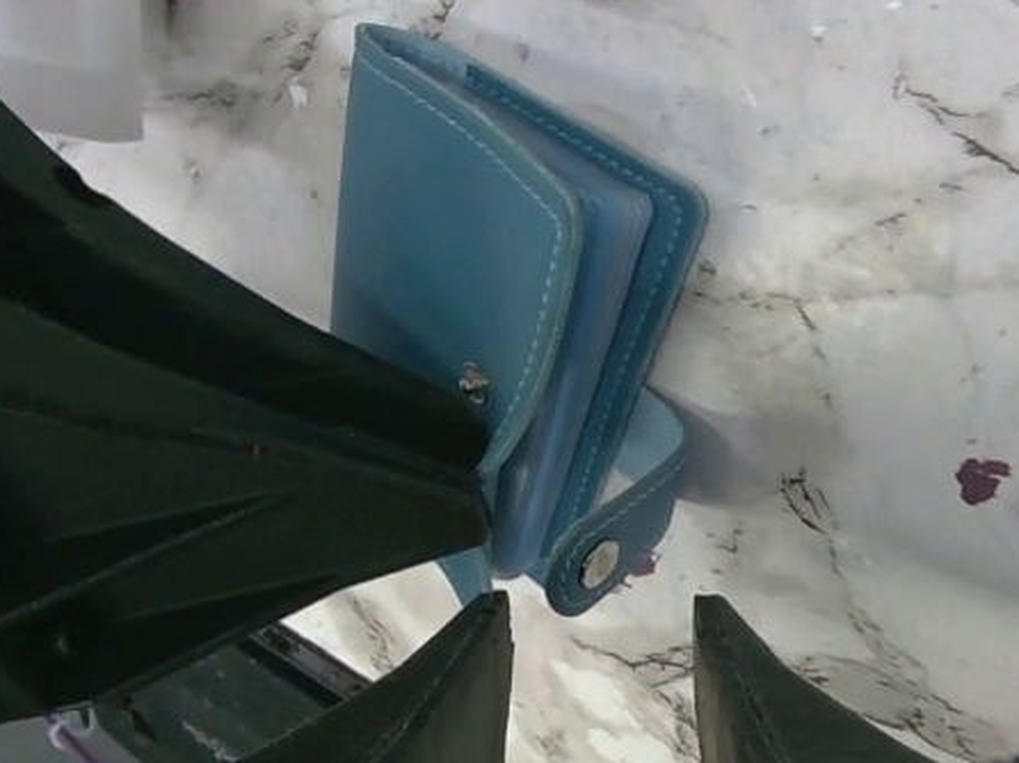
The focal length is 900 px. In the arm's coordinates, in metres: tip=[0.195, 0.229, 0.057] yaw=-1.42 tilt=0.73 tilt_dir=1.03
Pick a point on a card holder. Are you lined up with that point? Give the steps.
Card holder: pixel (515, 256)
Spot straight below the gripper: (732, 515)
Offset right in the image ≈ -0.026 m
Offset up in the image ≈ 0.055 m
Image right, in the arm's axes = (cos(yaw), sin(yaw)) = (cos(-1.42), sin(-1.42)) = (0.150, -0.989)
Image up, in the arm's axes = (-sin(yaw), cos(yaw)) = (0.989, 0.150)
Move = offset right × image right + offset up × image up = -0.026 × (0.150, -0.989) + 0.055 × (0.989, 0.150) = (0.050, 0.034) m
New position = tip + move = (0.195, 0.229) + (0.050, 0.034) = (0.245, 0.263) m
Distance to move = √(0.050² + 0.034²) = 0.060 m
Lined up (within 0.02 m)? 0.060 ≥ 0.02, so no
